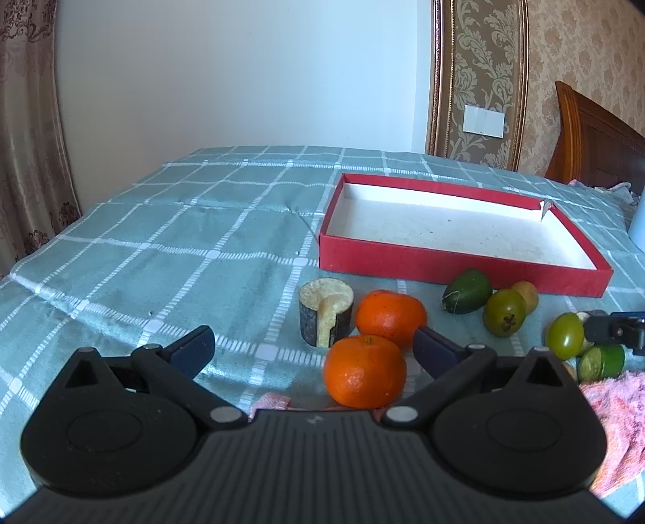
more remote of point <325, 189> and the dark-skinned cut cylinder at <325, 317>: point <325, 189>
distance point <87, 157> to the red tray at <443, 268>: 43.9 inches
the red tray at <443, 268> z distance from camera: 8.9 inches
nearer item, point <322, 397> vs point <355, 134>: point <322, 397>
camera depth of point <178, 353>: 3.9 inches
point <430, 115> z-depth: 30.3 inches
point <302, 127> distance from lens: 33.6 inches
